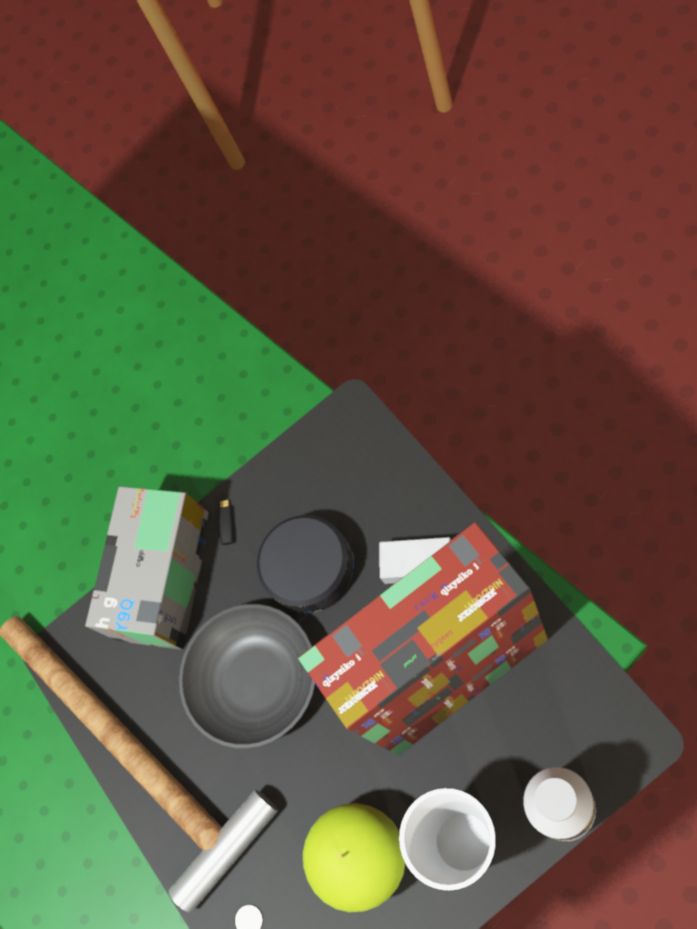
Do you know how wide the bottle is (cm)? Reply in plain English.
About 5.0 centimetres across.
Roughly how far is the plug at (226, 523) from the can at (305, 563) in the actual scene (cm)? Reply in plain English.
Around 10.4 centimetres.
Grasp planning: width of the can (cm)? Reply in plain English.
Just about 8.8 centimetres.
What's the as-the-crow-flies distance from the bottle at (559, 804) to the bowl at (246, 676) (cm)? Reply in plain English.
It comes to 32.2 centimetres.
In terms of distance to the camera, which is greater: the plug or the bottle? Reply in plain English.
The plug is farther.
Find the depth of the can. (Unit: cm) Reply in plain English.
It's about 100.7 centimetres away.
